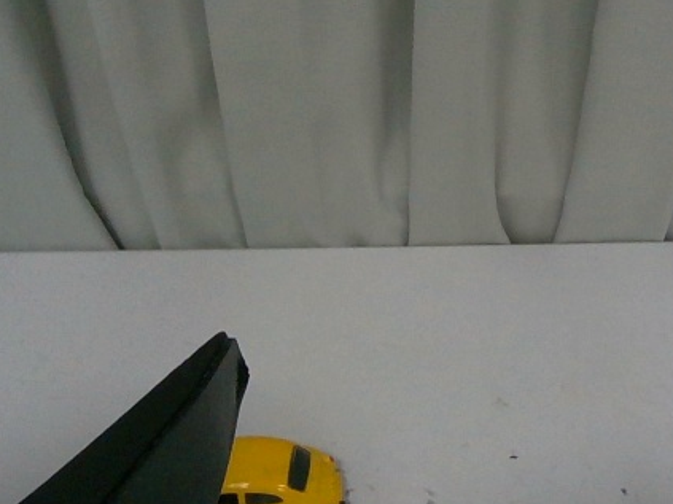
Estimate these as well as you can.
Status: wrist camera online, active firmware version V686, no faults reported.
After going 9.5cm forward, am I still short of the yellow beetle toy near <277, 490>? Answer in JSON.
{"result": true}
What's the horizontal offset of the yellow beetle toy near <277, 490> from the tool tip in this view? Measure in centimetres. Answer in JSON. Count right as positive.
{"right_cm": -8.0}
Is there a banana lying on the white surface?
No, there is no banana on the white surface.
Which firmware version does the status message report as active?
Version V686
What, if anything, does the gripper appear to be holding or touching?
The gripper does not appear to be holding anything, although its dark finger partly hides a yellow toy car.
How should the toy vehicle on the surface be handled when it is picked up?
It should be gripped gently by the sides of its body, as it may roll if pushed.
